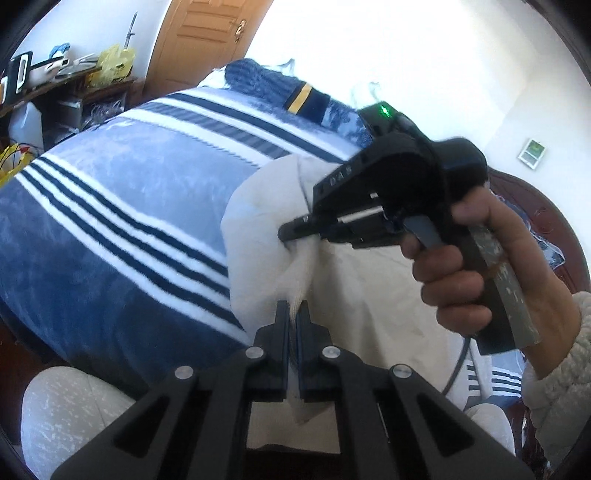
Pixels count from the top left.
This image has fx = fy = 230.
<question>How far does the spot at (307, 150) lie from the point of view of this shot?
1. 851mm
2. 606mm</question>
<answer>2</answer>
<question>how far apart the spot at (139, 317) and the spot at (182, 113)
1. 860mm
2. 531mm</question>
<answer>2</answer>
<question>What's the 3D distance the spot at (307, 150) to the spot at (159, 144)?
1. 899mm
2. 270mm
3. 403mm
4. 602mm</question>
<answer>3</answer>
